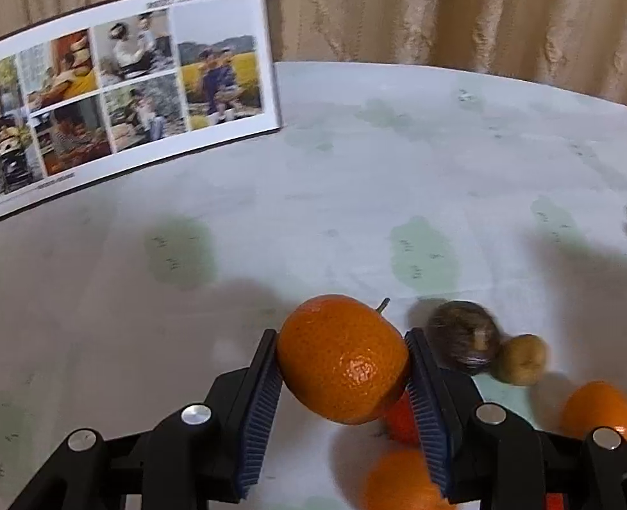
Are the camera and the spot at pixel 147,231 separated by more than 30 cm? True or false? false
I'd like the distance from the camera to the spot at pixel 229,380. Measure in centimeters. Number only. 9
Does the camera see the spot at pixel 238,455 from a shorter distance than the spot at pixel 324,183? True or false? true
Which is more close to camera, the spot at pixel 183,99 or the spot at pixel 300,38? spot at pixel 183,99
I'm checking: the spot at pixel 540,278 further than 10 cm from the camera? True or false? true
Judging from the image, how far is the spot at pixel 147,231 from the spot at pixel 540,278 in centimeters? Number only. 26
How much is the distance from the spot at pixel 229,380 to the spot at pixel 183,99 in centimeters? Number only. 27
